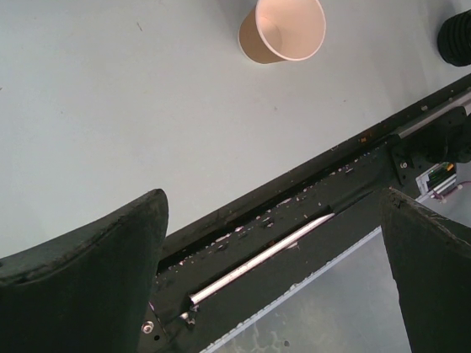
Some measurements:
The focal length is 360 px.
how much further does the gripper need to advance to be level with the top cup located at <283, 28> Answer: The top cup located at <283, 28> is 354 millimetres ahead.
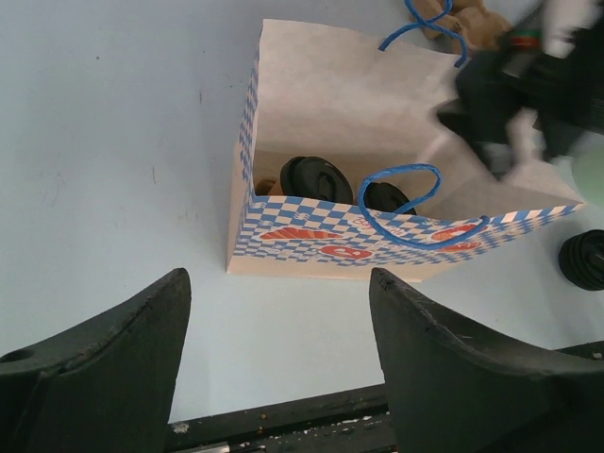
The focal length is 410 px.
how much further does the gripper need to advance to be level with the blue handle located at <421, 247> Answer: The blue handle located at <421, 247> is 138 millimetres ahead.
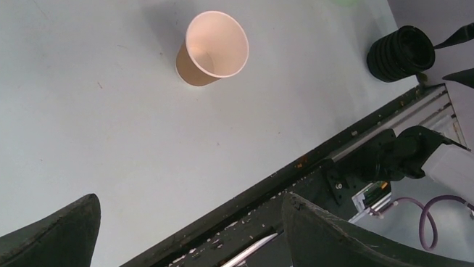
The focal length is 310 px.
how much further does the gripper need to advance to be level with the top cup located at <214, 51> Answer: The top cup located at <214, 51> is 355 millimetres ahead.
